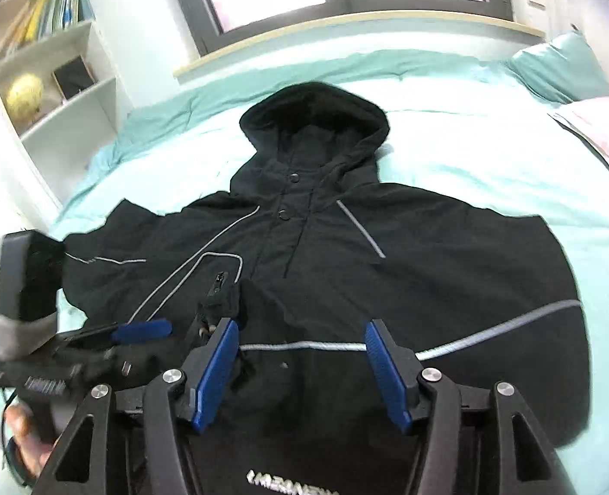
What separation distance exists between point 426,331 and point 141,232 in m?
0.448

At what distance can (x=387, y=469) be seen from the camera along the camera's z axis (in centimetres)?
13.0

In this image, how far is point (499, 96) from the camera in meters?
0.466

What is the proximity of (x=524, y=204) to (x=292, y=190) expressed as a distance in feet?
1.044

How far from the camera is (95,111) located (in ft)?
3.021

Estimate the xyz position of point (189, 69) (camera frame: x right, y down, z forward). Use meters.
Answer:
(-0.450, -0.708, 0.820)

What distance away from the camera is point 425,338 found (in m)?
0.193

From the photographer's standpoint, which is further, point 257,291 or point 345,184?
point 345,184

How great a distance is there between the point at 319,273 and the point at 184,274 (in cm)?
17.4

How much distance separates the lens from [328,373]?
7.68 inches

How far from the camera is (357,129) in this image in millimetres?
401

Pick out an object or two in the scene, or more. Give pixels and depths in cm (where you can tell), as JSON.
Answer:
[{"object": "white bookshelf", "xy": [58, 80]}, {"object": "pale teal bed", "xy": [498, 157], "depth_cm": 33.0}, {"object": "black hooded jacket", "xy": [391, 249], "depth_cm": 26.6}]

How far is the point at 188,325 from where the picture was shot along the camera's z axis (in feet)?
0.853

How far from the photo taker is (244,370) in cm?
21.1

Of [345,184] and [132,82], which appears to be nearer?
[345,184]

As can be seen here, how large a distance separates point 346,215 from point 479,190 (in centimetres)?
18.6

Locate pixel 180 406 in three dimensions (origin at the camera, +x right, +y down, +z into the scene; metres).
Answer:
(-0.037, 0.047, 0.063)

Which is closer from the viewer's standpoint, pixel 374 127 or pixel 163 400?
pixel 163 400
